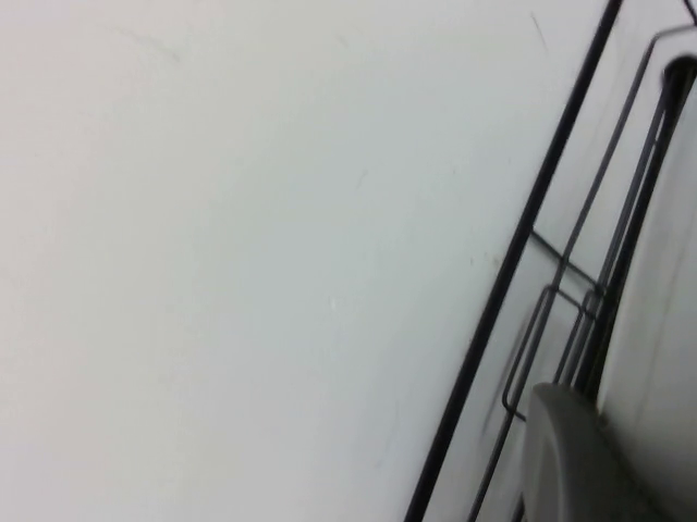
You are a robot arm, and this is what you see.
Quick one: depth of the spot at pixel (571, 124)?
about 0.470 m
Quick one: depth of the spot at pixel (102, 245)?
about 0.271 m
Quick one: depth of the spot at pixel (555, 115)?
about 0.458 m
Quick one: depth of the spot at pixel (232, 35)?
about 0.299 m
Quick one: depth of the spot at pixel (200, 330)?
about 0.303 m
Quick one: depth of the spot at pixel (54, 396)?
about 0.267 m
